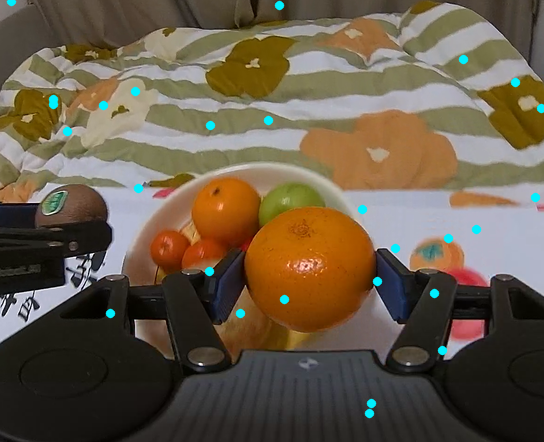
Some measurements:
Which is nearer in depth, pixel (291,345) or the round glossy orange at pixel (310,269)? Should be the round glossy orange at pixel (310,269).
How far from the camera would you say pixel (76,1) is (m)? Around 1.174 meters.
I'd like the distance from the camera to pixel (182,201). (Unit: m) Roughly 0.326 meters.
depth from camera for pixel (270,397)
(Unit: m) About 0.052 meters.
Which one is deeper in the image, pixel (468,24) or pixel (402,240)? Pixel (468,24) lies farther out.
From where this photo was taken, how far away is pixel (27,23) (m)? Roughly 1.124 meters from the viewpoint.
